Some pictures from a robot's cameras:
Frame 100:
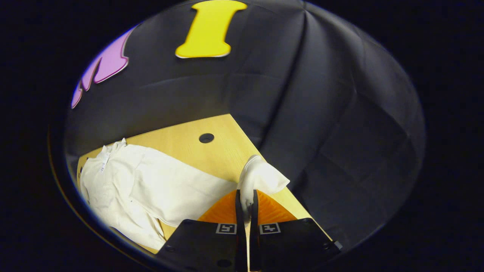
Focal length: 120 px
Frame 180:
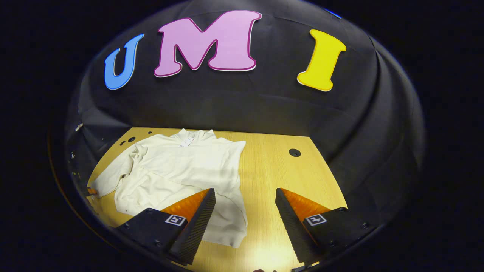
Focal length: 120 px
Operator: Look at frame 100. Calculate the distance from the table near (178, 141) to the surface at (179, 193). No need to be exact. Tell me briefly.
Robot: That's roughly 0.21 meters.
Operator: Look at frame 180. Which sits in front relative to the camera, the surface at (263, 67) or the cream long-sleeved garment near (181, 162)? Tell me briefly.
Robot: Should be the surface at (263, 67).
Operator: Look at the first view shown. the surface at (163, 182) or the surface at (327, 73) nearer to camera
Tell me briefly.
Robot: It looks like the surface at (163, 182) is nearer.
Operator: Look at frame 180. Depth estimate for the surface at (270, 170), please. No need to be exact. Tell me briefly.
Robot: It's 0.39 meters away.
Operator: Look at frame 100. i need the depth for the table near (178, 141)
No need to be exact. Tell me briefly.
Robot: It's 0.38 meters away.
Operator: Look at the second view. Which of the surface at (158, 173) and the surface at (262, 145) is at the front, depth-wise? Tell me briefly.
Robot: the surface at (158, 173)
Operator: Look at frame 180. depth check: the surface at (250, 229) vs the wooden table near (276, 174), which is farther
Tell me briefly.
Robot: It's the wooden table near (276, 174).
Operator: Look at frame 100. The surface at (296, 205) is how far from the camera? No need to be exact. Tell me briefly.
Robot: 0.23 meters, roughly.
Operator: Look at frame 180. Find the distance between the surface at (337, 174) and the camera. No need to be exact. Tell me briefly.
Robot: It's roughly 0.55 meters from the lens.
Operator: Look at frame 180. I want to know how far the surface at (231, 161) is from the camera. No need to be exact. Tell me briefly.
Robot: It's about 0.39 meters away.
